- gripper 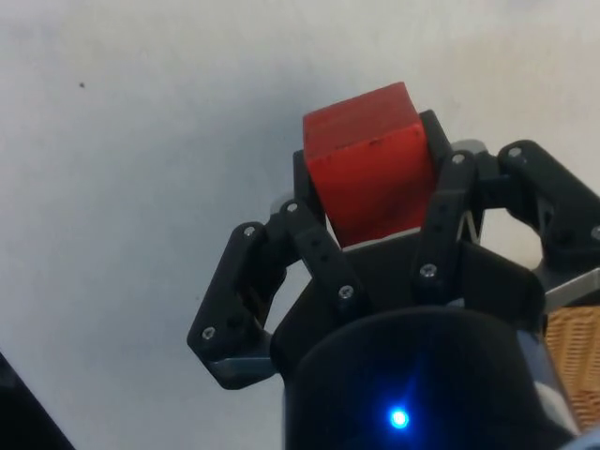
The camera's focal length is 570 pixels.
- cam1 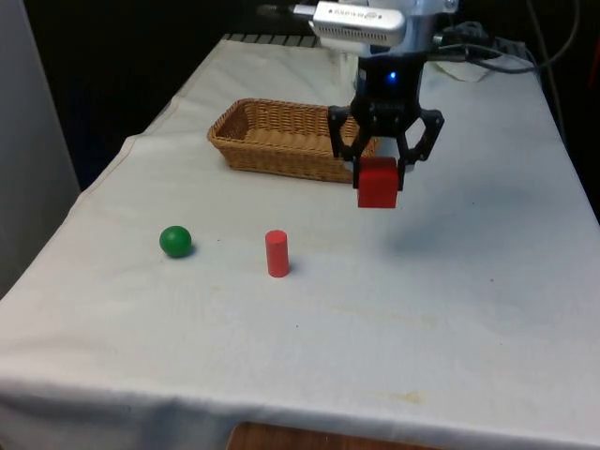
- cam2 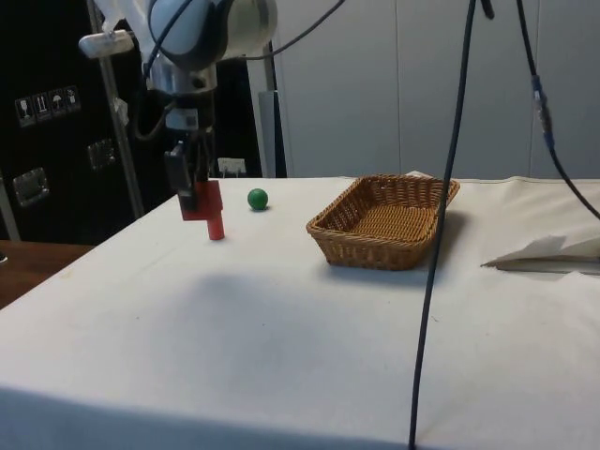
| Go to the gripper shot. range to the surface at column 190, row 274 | 43.7 cm |
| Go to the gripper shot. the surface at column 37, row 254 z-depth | 42.5 cm |
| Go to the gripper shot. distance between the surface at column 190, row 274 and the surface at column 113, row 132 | 12.3 cm |
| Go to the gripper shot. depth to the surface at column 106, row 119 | 36.6 cm |
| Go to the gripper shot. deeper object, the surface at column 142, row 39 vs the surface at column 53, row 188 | the surface at column 53, row 188 |
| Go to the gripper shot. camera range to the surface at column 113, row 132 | 37.1 cm |
